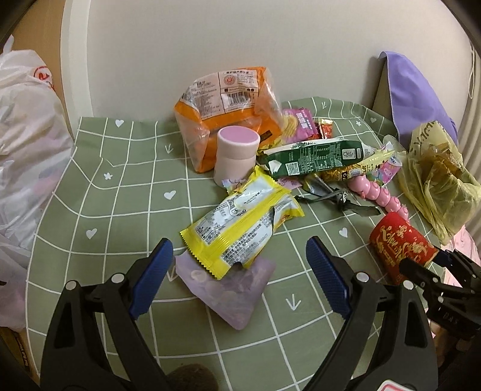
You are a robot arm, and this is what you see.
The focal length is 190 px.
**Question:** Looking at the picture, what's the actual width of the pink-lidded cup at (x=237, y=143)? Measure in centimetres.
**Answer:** I'd put it at 4.5 cm.

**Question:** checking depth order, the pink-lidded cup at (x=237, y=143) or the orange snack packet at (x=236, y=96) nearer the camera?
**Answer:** That would be the pink-lidded cup.

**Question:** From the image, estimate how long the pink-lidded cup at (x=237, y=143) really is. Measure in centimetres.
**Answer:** 6.8 cm end to end.

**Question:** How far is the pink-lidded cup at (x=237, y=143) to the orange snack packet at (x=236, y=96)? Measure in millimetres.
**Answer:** roughly 86 mm

